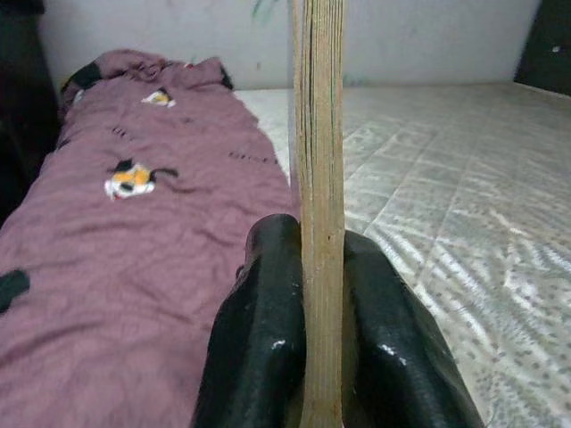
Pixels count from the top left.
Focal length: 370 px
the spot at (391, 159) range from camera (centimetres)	78.5
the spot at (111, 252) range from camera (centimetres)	44.7
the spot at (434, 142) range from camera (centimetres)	89.0
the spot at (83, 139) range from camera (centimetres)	75.4
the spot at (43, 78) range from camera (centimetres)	108.2
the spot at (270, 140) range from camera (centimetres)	82.2
